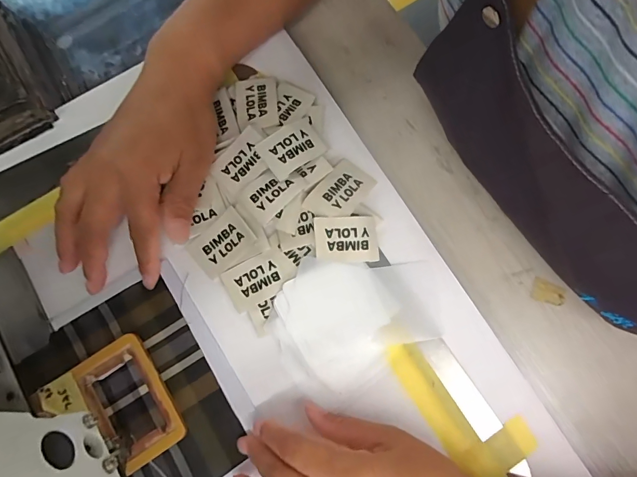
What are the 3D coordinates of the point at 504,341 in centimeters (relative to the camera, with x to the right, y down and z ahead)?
(14.2, 7.9, 28.2)

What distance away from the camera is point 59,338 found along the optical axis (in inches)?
11.91

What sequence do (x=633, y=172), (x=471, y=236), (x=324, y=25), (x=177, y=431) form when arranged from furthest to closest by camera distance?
(x=324, y=25) > (x=471, y=236) > (x=177, y=431) > (x=633, y=172)

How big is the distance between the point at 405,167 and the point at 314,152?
8.3cm

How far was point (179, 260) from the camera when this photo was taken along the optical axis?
0.305 m

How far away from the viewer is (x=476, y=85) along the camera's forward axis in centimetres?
23.3

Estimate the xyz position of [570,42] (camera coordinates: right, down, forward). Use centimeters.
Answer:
(12.8, -10.0, 18.5)

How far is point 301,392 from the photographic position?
0.275m

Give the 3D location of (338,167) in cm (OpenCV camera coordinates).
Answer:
(1.6, -5.6, 30.0)

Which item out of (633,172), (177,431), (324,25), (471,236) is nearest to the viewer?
(633,172)

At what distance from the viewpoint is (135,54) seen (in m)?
0.349

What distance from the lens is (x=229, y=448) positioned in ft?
0.909

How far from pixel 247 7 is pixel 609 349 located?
39.0 centimetres

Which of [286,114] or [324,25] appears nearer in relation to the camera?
[286,114]

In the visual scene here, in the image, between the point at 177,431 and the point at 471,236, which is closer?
the point at 177,431

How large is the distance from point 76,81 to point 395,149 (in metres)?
0.286

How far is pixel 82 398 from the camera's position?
10.84 inches

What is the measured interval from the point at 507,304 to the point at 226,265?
0.222 m

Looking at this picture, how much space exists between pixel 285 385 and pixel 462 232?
0.185 meters

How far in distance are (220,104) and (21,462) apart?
0.853ft

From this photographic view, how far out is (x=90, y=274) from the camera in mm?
297

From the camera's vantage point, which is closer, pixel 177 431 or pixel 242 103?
pixel 177 431

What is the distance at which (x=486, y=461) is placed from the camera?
0.250 meters
